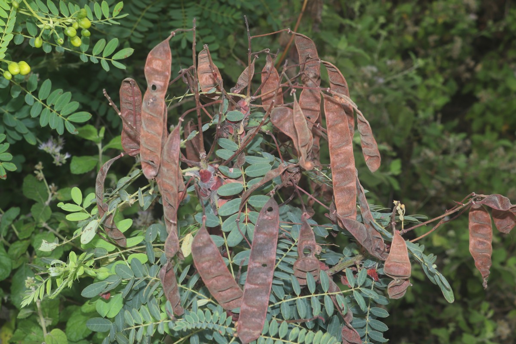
> Let's figure out how wide the brown pod segment at pixel (155,108) is. Answer in centimeters.
1.6 cm
> Length of the brown pod segment at pixel (155,108)?
A) 9.2 cm B) 15.8 cm C) 5.4 cm
A
> Quick one: depth of the brown pod segment at pixel (155,108)?
A) 30.4 cm B) 20.3 cm C) 45.6 cm D) 13.5 cm
C
